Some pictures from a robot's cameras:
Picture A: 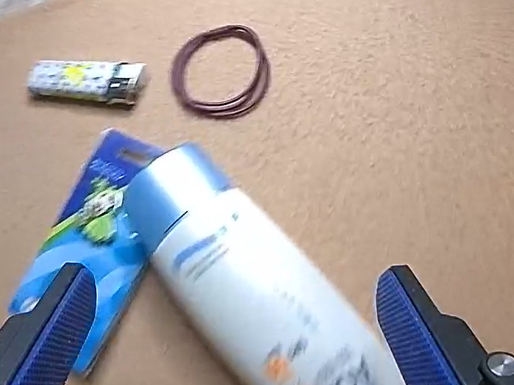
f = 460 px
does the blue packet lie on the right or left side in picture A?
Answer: left
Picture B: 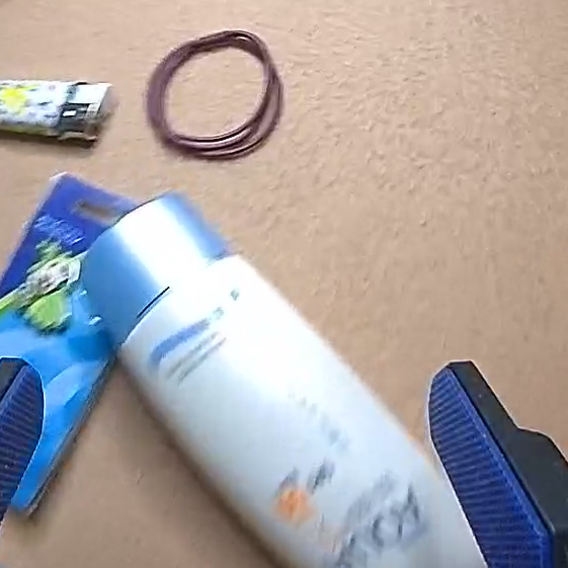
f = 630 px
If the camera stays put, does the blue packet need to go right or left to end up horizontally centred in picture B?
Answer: right
